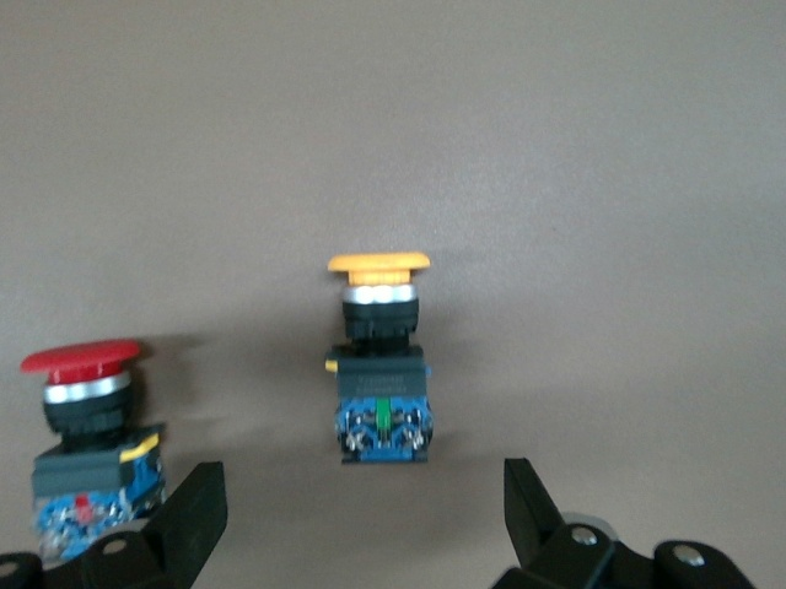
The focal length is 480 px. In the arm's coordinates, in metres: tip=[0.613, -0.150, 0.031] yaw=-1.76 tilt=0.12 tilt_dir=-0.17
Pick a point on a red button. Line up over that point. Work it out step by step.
Red button: pixel (80, 362)
Going straight down, the gripper lands at: (367, 454)
Gap right in the picture ≈ -0.107 m
Gap up in the picture ≈ 0.037 m
Picture right, in the arm's axes = (cos(yaw), sin(yaw)) = (cos(-1.76), sin(-1.76)) = (-0.188, -0.982)
Picture up, in the arm's axes = (-sin(yaw), cos(yaw)) = (0.982, -0.188)
Move = gap right * picture right + gap up * picture up = -0.107 * (-0.188, -0.982) + 0.037 * (0.982, -0.188) = (0.056, 0.098) m
Goal = tip + move = (0.613, -0.150) + (0.056, 0.098) = (0.669, -0.052) m
Length of the move = sqrt(0.056^2 + 0.098^2) = 0.113 m
Already lined up (within 0.02 m)? 0.113 >= 0.02, so no
